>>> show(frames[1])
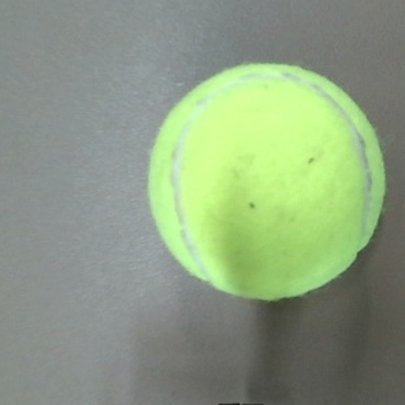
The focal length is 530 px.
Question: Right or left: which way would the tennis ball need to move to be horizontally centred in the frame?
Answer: left

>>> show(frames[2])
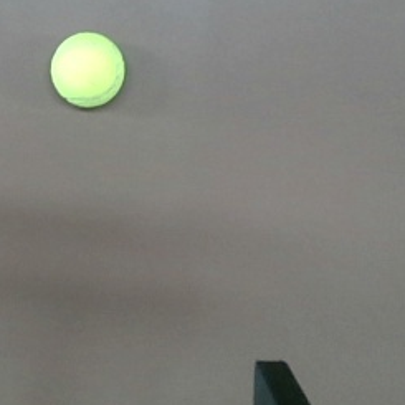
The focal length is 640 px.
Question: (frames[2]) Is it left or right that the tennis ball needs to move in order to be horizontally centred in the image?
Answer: right

